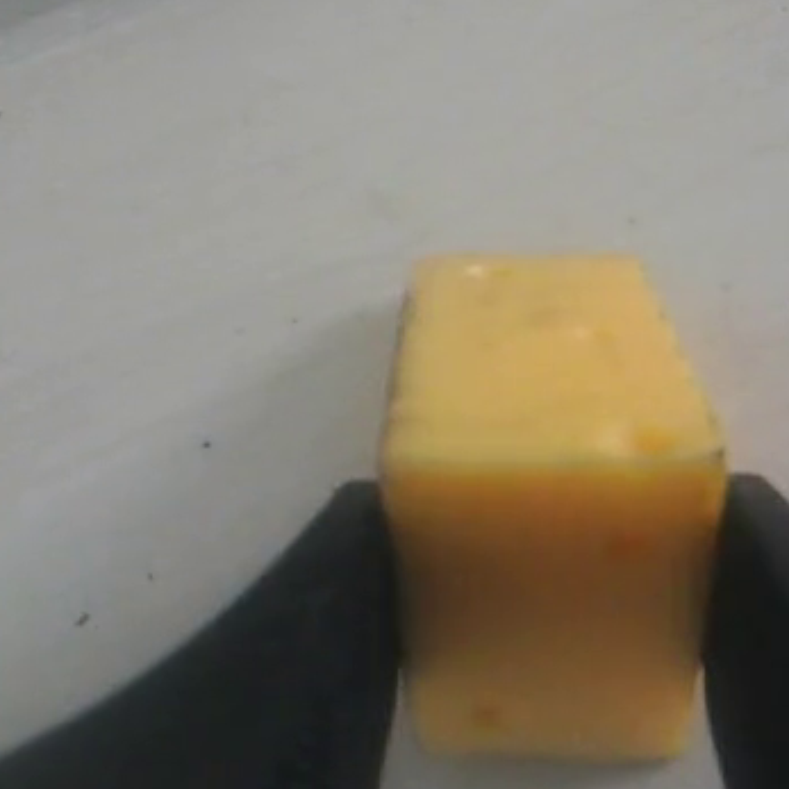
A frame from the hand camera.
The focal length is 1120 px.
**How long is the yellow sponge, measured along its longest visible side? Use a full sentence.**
End to end, the yellow sponge spans about 6.3 cm.

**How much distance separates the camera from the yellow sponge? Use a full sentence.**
The yellow sponge has a depth from the camera of 10.7 cm.

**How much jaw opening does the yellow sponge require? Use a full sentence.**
The width of the yellow sponge is 3.3 cm.

